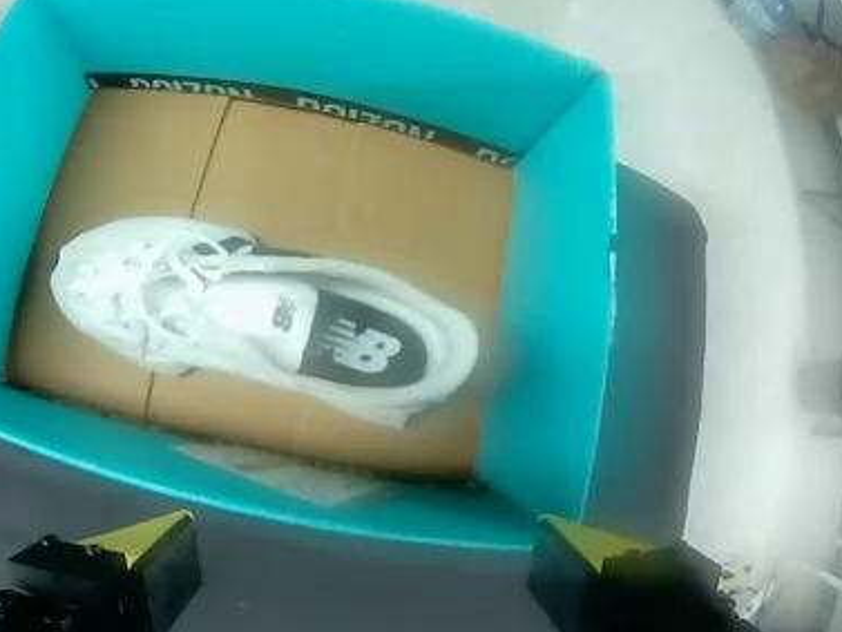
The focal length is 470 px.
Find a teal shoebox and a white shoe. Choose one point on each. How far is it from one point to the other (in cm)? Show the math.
Teal shoebox: pixel (438, 68), depth ≈ 27.4 cm
White shoe: pixel (179, 295), depth ≈ 25.6 cm
Gap across the image ≈ 22.2 cm
Depth gap = 27.4 - 25.6 = 1.8 cm
Total distance = √(gap across the image² + depth gap²) = √(22.2² + 1.8²) = 22.3 cm
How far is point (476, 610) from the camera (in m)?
0.352
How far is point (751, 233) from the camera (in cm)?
42.8
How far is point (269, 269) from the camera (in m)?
0.259
